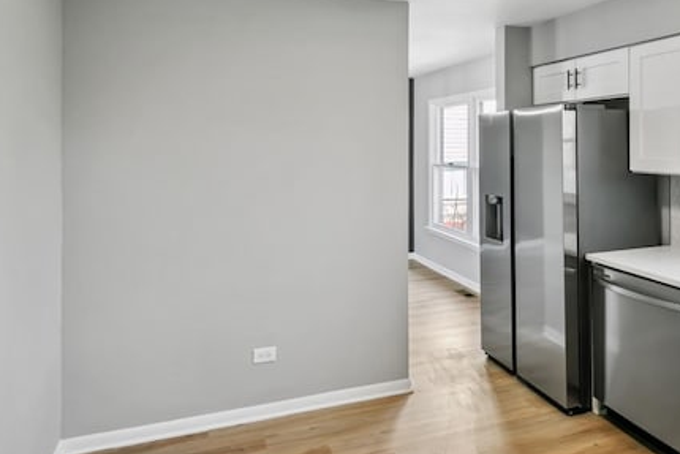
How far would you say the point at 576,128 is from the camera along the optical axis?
3.00 m

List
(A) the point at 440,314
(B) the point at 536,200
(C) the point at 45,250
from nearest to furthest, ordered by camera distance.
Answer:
(C) the point at 45,250 → (B) the point at 536,200 → (A) the point at 440,314

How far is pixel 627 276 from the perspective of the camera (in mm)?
2777

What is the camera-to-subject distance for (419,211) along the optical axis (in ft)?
24.4

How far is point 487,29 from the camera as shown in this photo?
13.6ft

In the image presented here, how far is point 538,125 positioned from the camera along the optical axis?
3219 millimetres

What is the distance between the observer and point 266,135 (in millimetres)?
3206

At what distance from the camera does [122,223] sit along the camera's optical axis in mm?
3047

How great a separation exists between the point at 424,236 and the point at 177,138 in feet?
15.4

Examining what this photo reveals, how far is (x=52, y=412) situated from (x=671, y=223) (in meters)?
3.56

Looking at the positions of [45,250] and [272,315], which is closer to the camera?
[45,250]

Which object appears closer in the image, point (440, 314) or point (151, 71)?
point (151, 71)

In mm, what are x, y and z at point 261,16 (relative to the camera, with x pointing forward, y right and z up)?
(3136, -438, 1199)

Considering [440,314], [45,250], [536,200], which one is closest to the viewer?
[45,250]

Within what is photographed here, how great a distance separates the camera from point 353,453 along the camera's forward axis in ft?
9.52

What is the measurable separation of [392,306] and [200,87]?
1.73 metres

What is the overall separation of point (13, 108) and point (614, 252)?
304 cm

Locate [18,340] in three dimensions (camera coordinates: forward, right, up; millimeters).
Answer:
(2332, -1256, -444)

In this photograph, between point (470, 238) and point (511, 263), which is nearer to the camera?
point (511, 263)

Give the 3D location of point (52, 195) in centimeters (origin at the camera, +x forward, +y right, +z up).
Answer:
(281, -137, 16)

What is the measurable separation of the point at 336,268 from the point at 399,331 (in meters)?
0.59

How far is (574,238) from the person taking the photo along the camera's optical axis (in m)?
3.06

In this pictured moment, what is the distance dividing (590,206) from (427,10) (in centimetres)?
169
